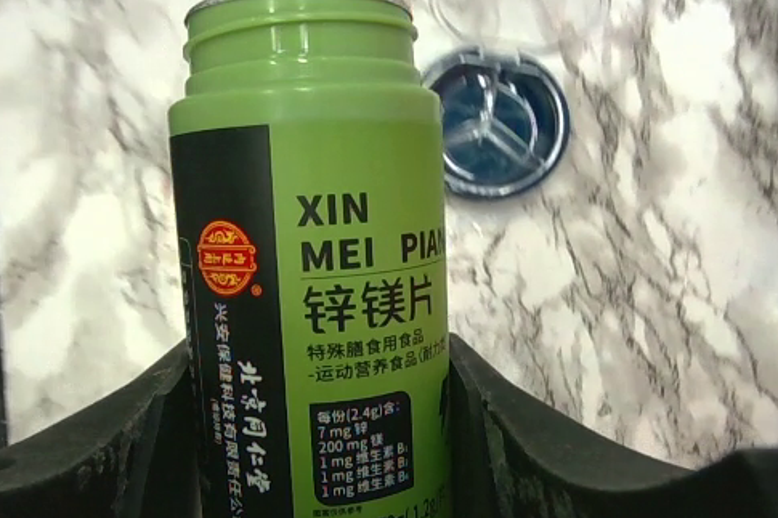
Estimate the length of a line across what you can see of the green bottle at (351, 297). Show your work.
Real size: about 4.4 cm
Edges: (187, 312), (445, 289)
Apparent size = sqrt((445 - 187)^2 + (312 - 289)^2) = 259 px
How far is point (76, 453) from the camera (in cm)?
8.1
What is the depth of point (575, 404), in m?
0.285
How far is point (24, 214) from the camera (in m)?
0.310
